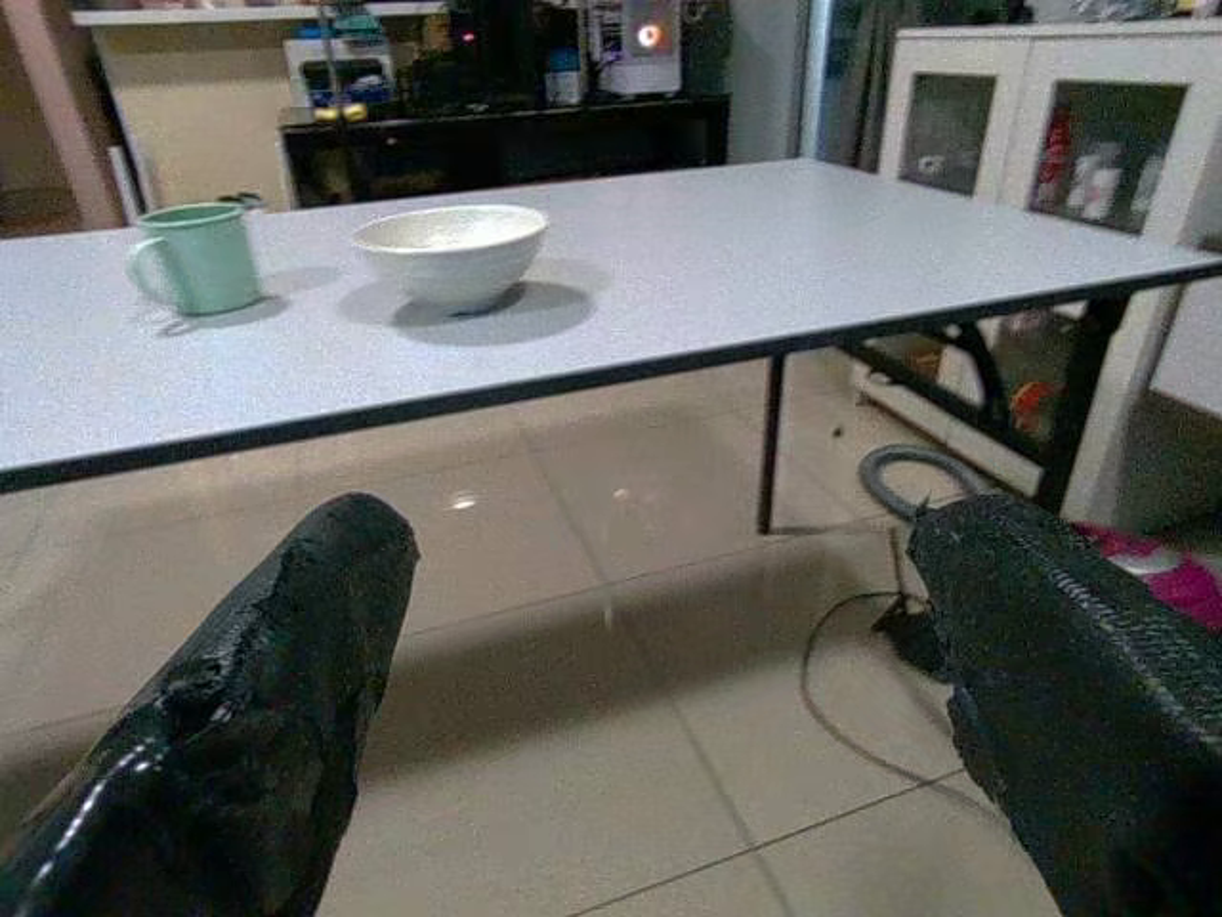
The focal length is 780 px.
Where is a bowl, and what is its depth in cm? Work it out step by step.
Pixel: (489, 258)
Endpoints: (370, 262), (536, 252)
Size in the image = sqrt((536 - 370)^2 + (262 - 252)^2) = 166 px
True size: about 12.1 cm
Depth = focal length * true size / size in the image = 780 * 12.1 / 166 = 56.9 cm
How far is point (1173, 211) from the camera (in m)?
1.04
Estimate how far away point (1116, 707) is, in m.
0.06
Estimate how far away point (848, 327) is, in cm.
54.8
